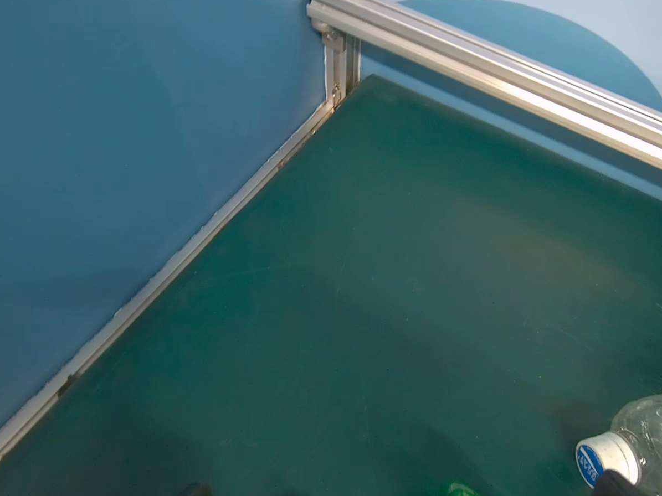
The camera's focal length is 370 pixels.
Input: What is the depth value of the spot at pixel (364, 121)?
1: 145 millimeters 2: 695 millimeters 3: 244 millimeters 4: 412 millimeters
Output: 4
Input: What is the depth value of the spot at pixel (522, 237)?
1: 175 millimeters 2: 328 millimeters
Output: 2
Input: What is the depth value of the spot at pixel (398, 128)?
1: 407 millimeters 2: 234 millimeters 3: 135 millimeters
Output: 1
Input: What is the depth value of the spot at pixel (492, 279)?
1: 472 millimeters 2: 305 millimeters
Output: 2
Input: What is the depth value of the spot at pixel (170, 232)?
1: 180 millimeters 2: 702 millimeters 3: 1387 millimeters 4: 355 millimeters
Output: 4
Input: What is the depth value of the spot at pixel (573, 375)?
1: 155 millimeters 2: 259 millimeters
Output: 2
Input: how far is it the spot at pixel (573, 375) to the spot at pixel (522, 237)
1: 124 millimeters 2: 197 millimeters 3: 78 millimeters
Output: 1
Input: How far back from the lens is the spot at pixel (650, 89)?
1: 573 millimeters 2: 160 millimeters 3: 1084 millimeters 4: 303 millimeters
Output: 4
